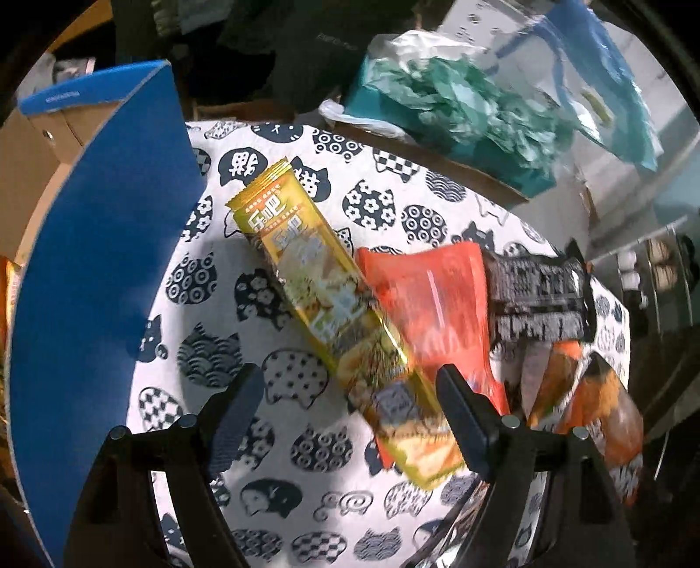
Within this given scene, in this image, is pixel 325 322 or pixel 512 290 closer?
pixel 325 322

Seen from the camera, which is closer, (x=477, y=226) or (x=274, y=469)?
(x=274, y=469)

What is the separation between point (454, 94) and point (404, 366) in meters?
0.26

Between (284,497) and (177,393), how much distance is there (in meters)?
0.10

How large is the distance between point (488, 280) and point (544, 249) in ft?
0.34

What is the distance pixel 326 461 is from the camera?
0.15 meters

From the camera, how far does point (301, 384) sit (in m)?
0.15

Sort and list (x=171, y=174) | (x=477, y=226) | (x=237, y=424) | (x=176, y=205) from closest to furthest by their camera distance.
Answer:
(x=237, y=424)
(x=171, y=174)
(x=176, y=205)
(x=477, y=226)

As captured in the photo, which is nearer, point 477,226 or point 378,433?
point 378,433

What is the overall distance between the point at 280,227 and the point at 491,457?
133mm

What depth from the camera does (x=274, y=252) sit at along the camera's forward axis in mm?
131

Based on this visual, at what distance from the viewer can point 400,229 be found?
0.20 meters

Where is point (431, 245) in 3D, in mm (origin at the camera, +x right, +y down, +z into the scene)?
(65, -39, 202)

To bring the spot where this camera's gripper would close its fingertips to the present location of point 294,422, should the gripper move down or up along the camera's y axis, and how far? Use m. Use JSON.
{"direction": "down", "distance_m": 0.044}

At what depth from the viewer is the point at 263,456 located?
0.446 feet

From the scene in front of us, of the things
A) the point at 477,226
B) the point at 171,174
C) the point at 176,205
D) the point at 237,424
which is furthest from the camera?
the point at 477,226

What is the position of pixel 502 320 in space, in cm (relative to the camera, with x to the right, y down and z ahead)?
(12.3, 2.1, 18.8)

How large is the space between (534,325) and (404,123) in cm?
25.7

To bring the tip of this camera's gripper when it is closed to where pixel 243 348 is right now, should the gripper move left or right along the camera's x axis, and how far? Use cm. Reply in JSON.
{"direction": "left", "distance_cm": 6.0}

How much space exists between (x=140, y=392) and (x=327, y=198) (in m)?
0.18

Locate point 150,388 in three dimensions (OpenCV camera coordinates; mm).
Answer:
(-121, 57, 124)

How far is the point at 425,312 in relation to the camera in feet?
0.53

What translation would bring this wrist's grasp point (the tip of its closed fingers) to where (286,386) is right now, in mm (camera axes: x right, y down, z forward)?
(-37, 20, 20)

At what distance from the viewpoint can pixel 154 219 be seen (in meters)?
0.11

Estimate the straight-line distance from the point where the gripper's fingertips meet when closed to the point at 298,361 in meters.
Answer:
0.04

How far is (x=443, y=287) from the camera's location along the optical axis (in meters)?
0.17

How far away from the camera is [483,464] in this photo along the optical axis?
0.197 ft
